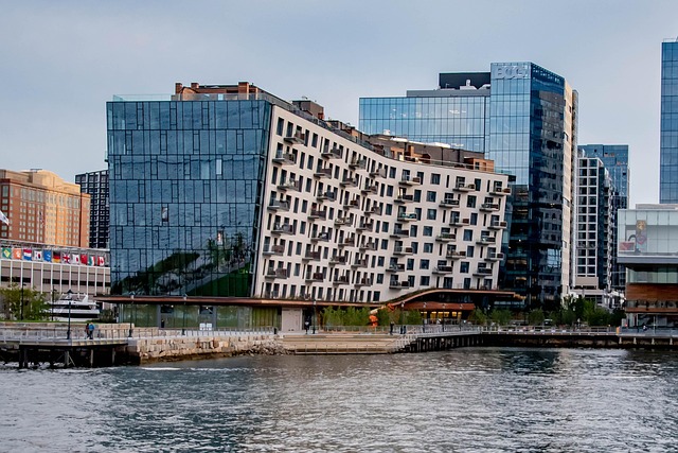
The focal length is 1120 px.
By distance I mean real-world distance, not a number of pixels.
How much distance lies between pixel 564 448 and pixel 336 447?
414 inches

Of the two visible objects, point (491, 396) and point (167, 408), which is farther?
point (491, 396)

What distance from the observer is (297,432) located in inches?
2124

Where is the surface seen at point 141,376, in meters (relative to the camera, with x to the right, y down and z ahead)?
(-13.99, 10.58, 79.00)

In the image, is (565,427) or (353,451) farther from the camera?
(565,427)

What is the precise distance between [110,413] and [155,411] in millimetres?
2452

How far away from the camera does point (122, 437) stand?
51.5 metres

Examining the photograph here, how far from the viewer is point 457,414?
62.1m

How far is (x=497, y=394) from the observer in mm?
74000

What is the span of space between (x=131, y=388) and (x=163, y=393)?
10.2 ft

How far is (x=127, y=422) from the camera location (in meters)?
55.9

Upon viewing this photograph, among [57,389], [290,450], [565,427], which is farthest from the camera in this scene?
[57,389]

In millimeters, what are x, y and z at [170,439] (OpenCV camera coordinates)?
(-7722, 9731, 50969)

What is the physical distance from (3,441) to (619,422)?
3184cm

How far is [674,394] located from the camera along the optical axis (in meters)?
75.7

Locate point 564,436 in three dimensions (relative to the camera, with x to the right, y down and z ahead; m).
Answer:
(11.08, 10.32, 54.88)

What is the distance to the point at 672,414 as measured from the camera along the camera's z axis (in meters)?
64.2

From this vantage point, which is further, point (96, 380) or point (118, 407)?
point (96, 380)

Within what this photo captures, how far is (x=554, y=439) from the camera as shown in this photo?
53781 millimetres

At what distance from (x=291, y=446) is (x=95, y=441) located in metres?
8.87

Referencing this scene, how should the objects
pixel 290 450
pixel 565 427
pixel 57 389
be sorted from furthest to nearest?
pixel 57 389
pixel 565 427
pixel 290 450

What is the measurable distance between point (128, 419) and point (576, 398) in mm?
30541

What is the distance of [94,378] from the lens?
76375mm
